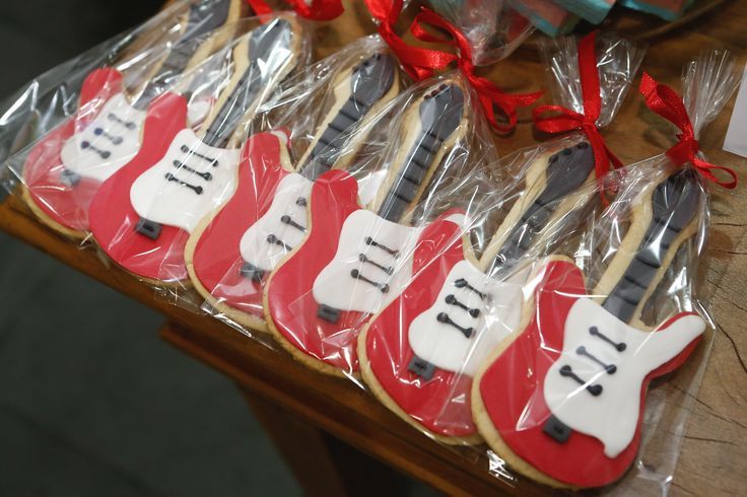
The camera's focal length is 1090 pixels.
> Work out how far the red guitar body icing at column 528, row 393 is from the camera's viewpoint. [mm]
~374mm
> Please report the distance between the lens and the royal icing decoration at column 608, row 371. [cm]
~37.2cm
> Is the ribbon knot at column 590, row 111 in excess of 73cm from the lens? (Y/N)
N
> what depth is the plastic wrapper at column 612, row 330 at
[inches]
~14.9in
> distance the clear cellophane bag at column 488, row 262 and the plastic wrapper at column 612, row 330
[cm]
~5.3cm
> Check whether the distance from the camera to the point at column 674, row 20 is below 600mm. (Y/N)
Y
